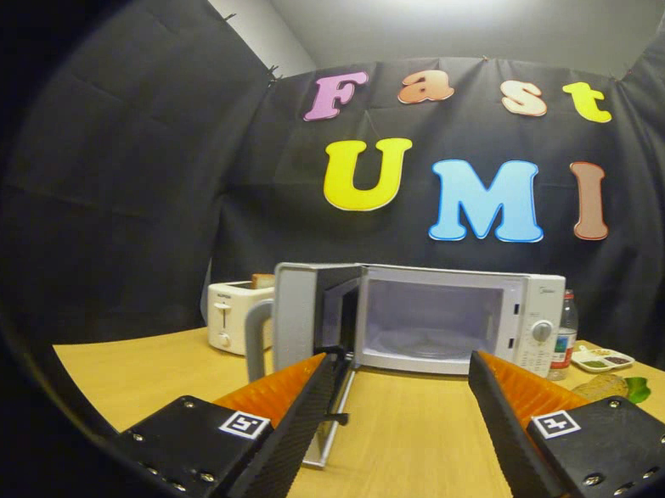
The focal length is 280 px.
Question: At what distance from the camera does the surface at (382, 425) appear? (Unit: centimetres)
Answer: ~30cm.

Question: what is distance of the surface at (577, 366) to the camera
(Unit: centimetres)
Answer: ~37cm.

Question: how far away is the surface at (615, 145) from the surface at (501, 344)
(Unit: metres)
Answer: ~0.94m.

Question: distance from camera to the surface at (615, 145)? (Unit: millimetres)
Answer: ~525mm.

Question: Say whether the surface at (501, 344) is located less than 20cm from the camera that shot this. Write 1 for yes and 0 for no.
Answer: 0

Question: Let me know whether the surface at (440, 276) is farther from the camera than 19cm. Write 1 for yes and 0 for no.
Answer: 1

